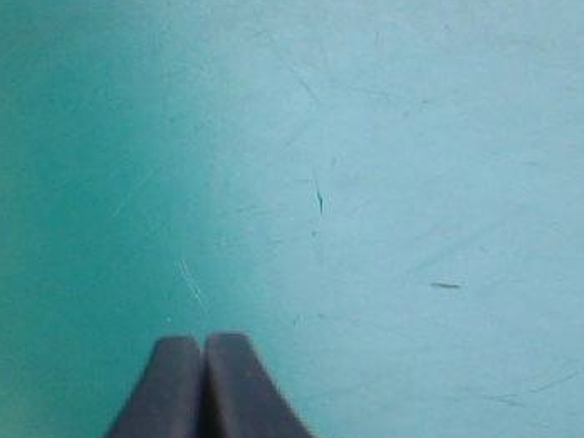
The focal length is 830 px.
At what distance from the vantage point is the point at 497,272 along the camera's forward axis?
11.72 inches

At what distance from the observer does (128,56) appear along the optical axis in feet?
1.071

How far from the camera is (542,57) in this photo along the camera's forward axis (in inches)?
12.69

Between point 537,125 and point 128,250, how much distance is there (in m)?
0.156

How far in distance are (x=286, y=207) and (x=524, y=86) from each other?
9.9 cm

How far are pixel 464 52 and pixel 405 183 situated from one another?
58 millimetres

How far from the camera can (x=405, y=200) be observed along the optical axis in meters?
0.306

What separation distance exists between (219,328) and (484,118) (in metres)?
0.124

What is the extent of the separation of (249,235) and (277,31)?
0.086m

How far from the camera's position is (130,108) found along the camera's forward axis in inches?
12.57

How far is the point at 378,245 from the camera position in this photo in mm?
301

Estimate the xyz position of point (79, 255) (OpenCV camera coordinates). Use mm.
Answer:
(-78, 14, 301)

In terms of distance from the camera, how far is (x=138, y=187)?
30.9cm

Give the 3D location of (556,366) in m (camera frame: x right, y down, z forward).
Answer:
(0.085, 0.048, 0.288)

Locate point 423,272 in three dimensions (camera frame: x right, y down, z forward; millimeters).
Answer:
(45, 18, 298)

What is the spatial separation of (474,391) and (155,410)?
0.209 metres

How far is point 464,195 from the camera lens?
0.306 metres

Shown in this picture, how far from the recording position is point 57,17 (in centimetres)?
33.3
